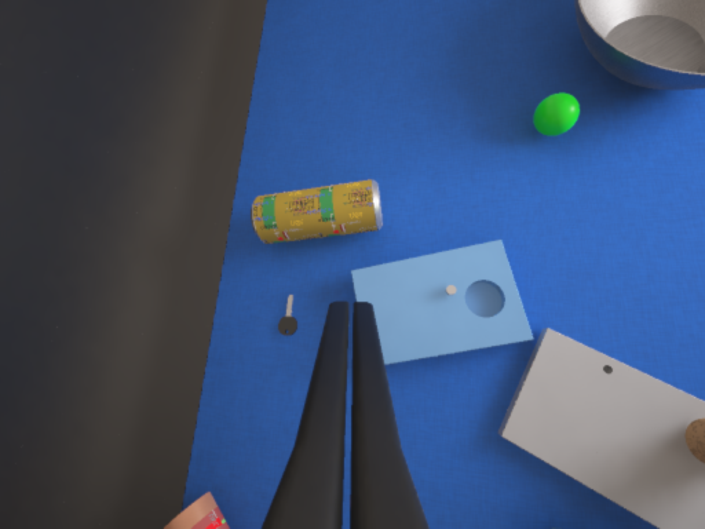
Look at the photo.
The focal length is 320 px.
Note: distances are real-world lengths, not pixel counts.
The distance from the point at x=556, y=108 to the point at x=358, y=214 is 22 cm.
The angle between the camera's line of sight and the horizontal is 71°.
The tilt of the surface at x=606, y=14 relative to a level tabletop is 41°.
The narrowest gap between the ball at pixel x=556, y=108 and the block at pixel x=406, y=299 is 13 cm.
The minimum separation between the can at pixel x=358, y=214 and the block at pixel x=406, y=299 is 4 cm.
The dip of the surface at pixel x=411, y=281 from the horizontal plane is 0°.
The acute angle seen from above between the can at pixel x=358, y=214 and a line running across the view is 3°.
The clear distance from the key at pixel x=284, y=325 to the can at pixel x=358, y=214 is 6 cm.
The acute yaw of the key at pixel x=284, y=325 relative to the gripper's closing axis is 87°.
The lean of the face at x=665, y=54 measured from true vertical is 90°.
